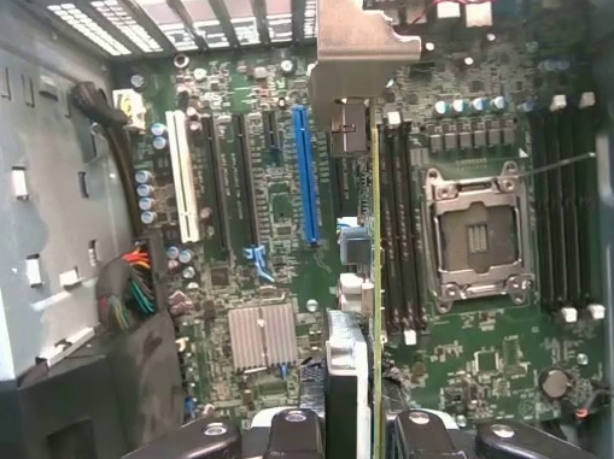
What distance is the spot at pixel (430,25) from the camera at?
Answer:
~307 mm
How much farther away does the spot at pixel (165,224) sit than the spot at pixel (99,446)?
Answer:
~115 mm
How far apart are the spot at pixel (380,135) and the spot at pixel (430,25) in real space, point to point?
Answer:
~77 mm
Could you estimate how much farther the spot at pixel (539,251) is from the camera than the spot at pixel (95,170)?
Answer:
~48 mm
Range to the spot at pixel (28,37)?
Answer:
~226 mm
Estimate the distance between the camera and the spot at pixel (380,135).
Answer:
~323 mm
The spot at pixel (165,224) and the spot at pixel (95,170): distance?
Answer:
~59 mm
